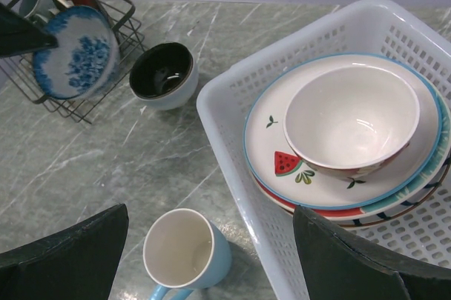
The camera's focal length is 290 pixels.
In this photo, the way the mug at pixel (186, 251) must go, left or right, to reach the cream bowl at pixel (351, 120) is right.
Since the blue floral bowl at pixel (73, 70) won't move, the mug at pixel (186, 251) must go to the left in the image to meet it.
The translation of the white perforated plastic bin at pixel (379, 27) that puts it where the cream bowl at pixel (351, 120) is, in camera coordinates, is 6 cm to the left, 13 cm down and 6 cm back.
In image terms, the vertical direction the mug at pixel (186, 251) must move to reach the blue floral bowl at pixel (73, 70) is up.
